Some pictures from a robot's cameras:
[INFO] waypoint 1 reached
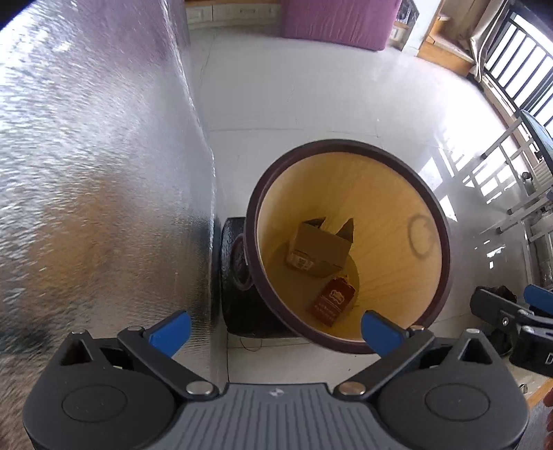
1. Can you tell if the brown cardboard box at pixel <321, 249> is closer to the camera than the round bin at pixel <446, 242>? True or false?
False.
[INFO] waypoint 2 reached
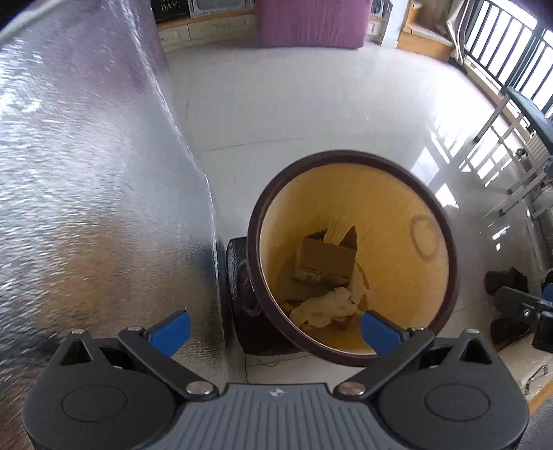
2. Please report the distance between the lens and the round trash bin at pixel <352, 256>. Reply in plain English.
Roughly 39.6 centimeters.
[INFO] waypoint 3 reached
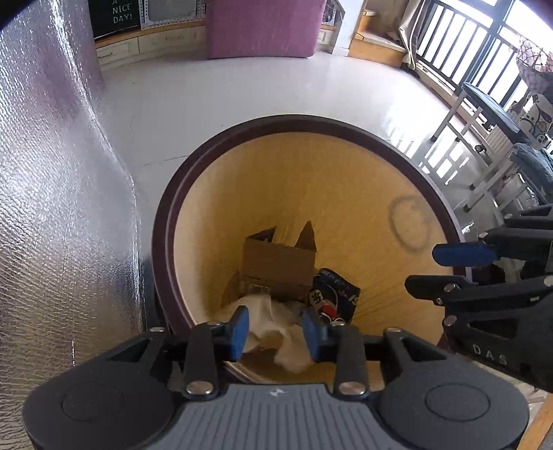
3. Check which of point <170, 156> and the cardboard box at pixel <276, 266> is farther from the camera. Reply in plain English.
Point <170, 156>, it's more distant.
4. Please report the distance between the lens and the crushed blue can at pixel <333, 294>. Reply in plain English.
The crushed blue can at pixel <333, 294> sits about 32.8 centimeters away.
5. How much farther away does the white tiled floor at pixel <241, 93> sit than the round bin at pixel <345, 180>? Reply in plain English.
81.5 centimeters, approximately.
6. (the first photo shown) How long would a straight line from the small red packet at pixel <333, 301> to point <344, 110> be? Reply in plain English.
95.7 centimeters or so.
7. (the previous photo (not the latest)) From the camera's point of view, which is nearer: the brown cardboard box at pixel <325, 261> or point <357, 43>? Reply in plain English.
Pretty sure it's the brown cardboard box at pixel <325, 261>.
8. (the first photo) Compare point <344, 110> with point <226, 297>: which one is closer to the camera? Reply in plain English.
The closer one is point <226, 297>.
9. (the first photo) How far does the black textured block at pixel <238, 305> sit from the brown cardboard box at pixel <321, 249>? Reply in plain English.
I'd say 19.4 centimeters.
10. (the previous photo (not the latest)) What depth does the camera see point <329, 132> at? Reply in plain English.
Estimated at 98.3 centimeters.
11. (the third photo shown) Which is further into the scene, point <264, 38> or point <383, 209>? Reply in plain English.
Point <264, 38> is farther.
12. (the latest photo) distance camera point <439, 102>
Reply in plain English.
Somewhere near 154.2 centimeters.
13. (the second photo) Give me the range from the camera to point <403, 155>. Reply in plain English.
95.6 centimeters, roughly.
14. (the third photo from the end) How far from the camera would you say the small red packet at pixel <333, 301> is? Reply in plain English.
Depth: 43.9 centimeters.
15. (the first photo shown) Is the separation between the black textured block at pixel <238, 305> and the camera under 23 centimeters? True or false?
False.
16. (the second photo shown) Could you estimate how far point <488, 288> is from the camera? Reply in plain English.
Looks like 75.3 centimeters.
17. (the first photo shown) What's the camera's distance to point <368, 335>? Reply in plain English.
I'd estimate 12.5 centimeters.
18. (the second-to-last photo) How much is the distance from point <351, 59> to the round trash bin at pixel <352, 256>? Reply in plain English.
Roughly 154.0 centimeters.
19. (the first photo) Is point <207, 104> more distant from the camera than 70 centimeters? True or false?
True.
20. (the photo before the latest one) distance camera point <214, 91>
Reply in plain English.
The camera is 108.2 centimeters from point <214, 91>.
